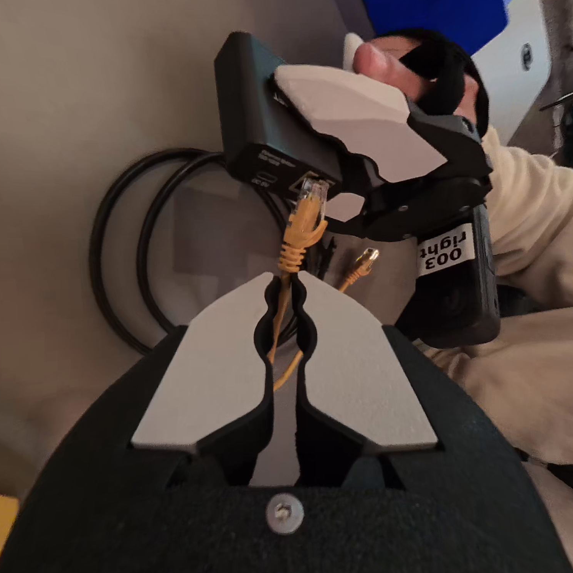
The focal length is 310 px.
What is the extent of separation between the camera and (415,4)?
0.250 m

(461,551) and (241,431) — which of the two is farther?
(241,431)

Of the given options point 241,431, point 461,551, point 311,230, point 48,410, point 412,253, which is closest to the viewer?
point 461,551

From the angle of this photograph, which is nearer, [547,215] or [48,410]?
[48,410]

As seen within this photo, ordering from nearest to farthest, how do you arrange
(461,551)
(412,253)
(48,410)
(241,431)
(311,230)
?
(461,551), (241,431), (311,230), (48,410), (412,253)

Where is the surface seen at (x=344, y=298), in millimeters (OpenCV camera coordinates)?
(20, 5, 107)

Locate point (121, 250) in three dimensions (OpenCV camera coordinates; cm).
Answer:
(-9.9, -2.1, 18.8)

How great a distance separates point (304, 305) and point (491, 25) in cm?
26.5

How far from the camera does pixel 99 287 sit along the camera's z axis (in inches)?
6.98

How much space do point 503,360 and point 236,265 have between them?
1.214 feet

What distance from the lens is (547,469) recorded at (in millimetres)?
303

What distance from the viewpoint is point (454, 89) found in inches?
5.50

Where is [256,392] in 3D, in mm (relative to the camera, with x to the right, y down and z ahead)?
(-7, 25, 73)

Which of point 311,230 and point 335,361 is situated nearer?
point 335,361

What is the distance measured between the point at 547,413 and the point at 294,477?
288 mm

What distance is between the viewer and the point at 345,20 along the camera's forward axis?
268 mm

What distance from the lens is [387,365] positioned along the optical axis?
3.14 inches

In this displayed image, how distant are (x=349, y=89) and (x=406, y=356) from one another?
0.332 feet

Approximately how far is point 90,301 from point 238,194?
11.9 centimetres

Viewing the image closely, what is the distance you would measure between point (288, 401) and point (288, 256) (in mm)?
179

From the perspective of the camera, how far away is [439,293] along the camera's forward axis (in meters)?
0.193

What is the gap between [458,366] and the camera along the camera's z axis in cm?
42.4

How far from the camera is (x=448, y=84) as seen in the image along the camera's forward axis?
0.139 metres
